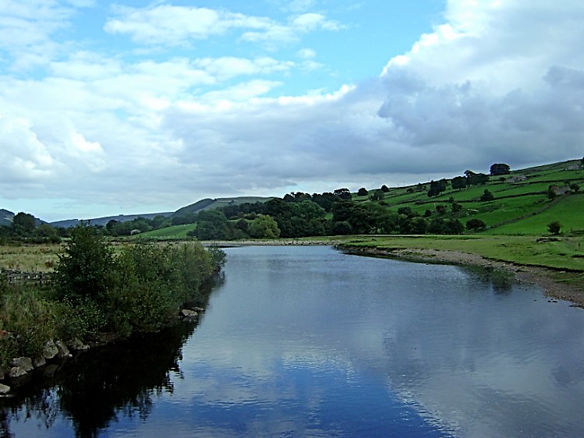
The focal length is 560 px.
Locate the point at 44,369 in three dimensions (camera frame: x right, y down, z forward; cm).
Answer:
(-1099, 667, 2484)

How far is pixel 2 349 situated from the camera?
23304mm

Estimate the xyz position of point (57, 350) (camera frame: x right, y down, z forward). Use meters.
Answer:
(-11.13, 6.23, 26.49)

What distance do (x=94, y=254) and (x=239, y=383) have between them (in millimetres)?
13387

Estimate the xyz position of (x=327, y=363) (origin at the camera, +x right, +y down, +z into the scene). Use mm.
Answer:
(1609, 6634, 25626)

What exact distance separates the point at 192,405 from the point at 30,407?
595 cm

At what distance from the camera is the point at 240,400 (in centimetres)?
2094

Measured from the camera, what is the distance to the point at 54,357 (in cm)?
2629

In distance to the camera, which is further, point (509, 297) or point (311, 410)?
point (509, 297)

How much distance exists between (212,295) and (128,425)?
1203 inches

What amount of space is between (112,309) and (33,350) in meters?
6.05

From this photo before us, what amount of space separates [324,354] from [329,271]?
4149 centimetres

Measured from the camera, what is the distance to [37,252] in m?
60.0

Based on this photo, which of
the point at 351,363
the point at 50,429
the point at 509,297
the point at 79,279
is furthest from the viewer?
the point at 509,297

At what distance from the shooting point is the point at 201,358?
27.2 metres

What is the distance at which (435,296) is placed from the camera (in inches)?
1778

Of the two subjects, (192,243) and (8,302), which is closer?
(8,302)

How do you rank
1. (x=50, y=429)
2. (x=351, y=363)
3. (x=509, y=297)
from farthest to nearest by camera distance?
(x=509, y=297), (x=351, y=363), (x=50, y=429)

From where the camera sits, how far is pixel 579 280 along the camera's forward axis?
47.7 meters

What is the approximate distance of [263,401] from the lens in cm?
2070

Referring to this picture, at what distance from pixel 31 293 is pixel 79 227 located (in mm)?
4821

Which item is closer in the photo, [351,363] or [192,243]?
[351,363]

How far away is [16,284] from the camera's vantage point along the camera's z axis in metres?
32.6
